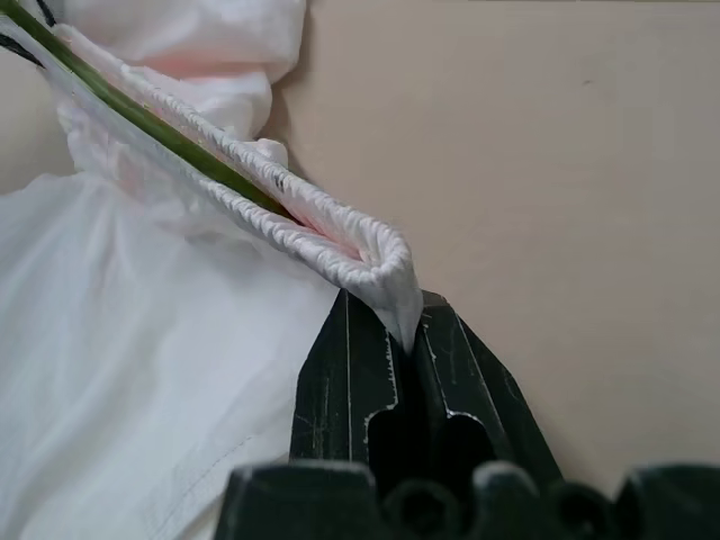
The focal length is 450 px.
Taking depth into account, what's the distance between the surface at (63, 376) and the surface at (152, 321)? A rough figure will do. ~5 centimetres.
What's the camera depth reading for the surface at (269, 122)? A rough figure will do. ~27 centimetres.
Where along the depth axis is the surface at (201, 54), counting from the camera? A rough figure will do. ~24 centimetres.
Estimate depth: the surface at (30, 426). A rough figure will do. ~19 centimetres.
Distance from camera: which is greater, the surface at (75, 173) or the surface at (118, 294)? The surface at (75, 173).
